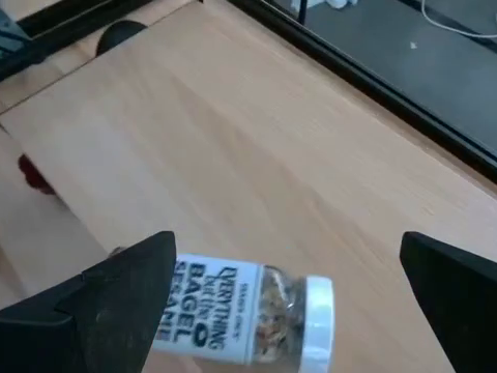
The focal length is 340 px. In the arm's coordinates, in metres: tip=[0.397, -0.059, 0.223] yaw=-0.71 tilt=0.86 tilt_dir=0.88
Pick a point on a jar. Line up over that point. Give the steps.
Jar: pixel (241, 306)
Spot straight below the gripper: (284, 280)
Gap right in the picture ≈ -0.019 m
Gap up in the picture ≈ -0.011 m
Picture right, in the arm's axes = (cos(yaw), sin(yaw)) = (cos(-0.71), sin(-0.71)) = (0.758, -0.652)
Picture up, in the arm's axes = (-sin(yaw), cos(yaw)) = (0.652, 0.758)
Move = gap right × picture right + gap up × picture up = -0.019 × (0.758, -0.652) + (-0.011) × (0.652, 0.758) = (-0.022, 0.004) m
Goal = tip + move = (0.397, -0.059) + (-0.022, 0.004) = (0.375, -0.055) m
Distance to move = √((-0.022)² + 0.004²) = 0.022 m
Lined up already (within 0.02 m)? 0.022 ≥ 0.02, so no
